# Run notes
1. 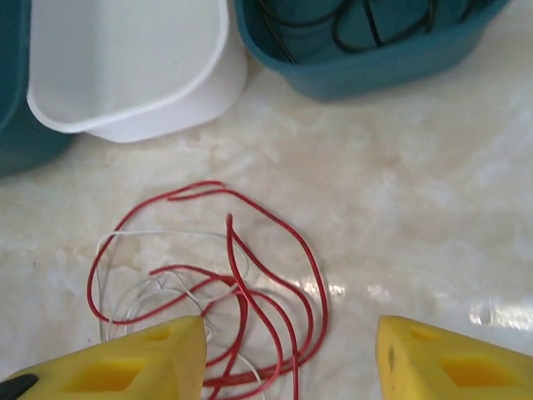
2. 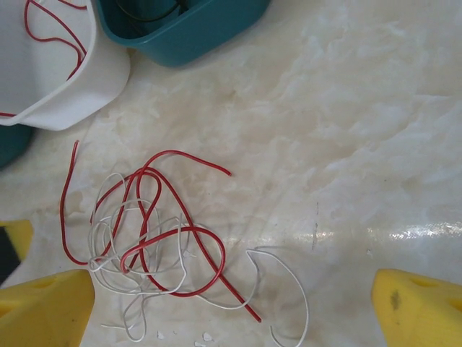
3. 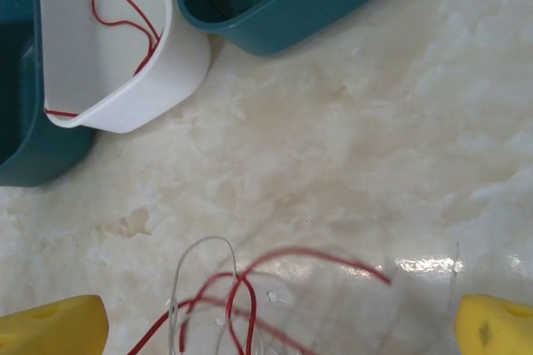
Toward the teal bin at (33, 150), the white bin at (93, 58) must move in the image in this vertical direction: down.
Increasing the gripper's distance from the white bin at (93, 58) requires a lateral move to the right.
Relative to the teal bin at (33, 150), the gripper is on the right.
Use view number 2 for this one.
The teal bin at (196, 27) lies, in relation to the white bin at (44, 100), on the right side of it in the image.
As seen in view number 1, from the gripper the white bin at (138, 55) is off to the left.
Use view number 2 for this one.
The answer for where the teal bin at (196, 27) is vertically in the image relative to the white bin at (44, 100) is up.
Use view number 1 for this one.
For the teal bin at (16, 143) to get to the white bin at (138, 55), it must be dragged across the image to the right.
